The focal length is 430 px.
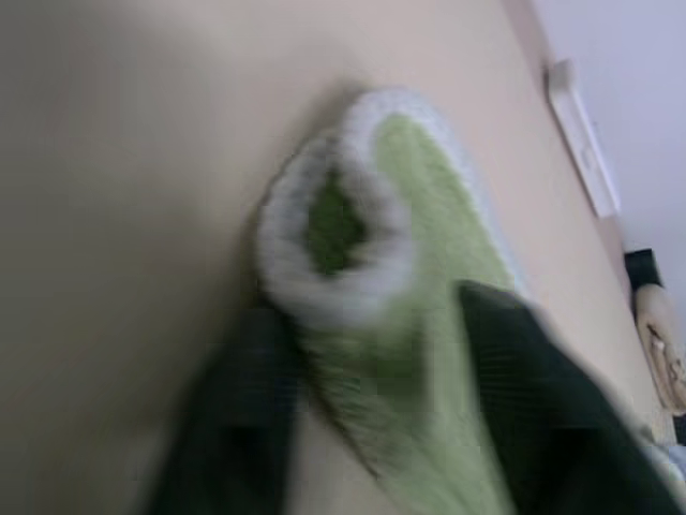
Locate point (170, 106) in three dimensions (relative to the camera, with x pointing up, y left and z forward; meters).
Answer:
(0.031, 0.035, 0.085)

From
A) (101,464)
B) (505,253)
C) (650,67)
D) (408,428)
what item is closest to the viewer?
(101,464)

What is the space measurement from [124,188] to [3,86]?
2.2 cm

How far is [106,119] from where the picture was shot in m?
0.08

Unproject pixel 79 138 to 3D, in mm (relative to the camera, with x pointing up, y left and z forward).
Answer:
(21, 45, 72)

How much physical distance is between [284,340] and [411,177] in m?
0.08

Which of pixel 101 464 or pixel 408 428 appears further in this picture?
pixel 408 428

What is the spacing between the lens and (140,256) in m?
0.07

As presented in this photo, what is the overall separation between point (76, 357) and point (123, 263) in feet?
0.06

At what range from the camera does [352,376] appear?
0.292ft

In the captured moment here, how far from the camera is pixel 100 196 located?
0.07 m

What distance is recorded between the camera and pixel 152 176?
0.08m

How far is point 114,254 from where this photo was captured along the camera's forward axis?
2.84 inches

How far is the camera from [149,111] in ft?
0.27

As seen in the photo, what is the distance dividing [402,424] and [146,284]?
2.46 inches

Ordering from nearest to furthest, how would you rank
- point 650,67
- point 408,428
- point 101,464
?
point 101,464 < point 408,428 < point 650,67

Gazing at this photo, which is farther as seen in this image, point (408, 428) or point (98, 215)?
point (408, 428)

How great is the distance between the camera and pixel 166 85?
8.6 centimetres

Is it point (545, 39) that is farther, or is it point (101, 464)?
point (545, 39)

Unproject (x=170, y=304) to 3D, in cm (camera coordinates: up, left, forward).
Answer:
(-0.8, 3.2, 7.8)

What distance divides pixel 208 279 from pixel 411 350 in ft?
0.16

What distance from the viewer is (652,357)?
58.2 cm
